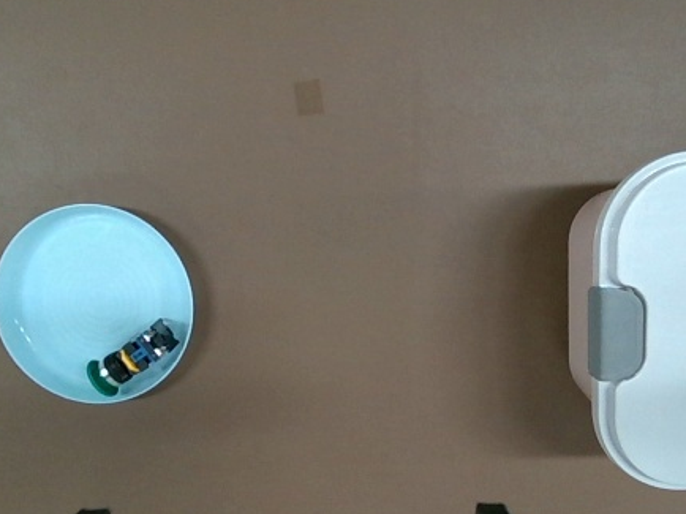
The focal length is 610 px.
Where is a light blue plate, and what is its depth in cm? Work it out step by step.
Position in the image: (87, 275)
Opposite edges: (92, 204), (92, 402)
Apparent size = 402 - 204 = 198 px
Actual size: about 18.3 cm
Distance = focal length * actual size / apparent size = 610 * 18.3 / 198 = 56.4 cm
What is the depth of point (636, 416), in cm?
41.8
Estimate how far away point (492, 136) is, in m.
0.547
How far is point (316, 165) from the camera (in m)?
0.553
